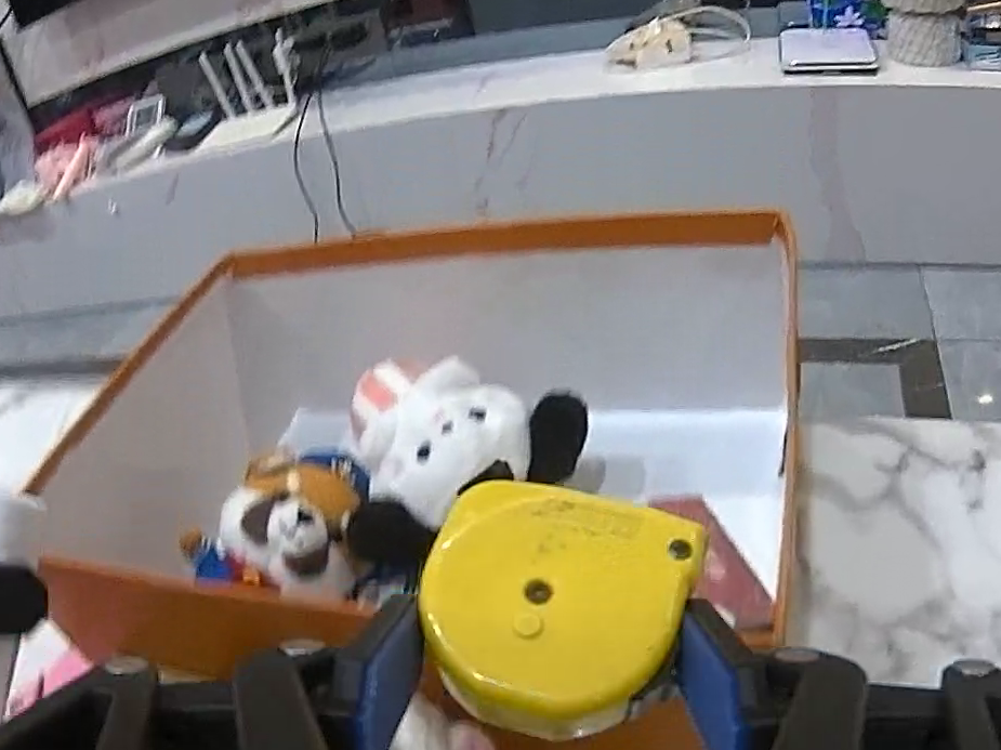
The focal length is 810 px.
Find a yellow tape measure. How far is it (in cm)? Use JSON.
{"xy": [554, 594], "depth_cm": 13.6}
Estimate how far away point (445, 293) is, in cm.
39.2
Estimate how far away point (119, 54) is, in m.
1.487
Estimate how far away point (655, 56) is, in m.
1.175
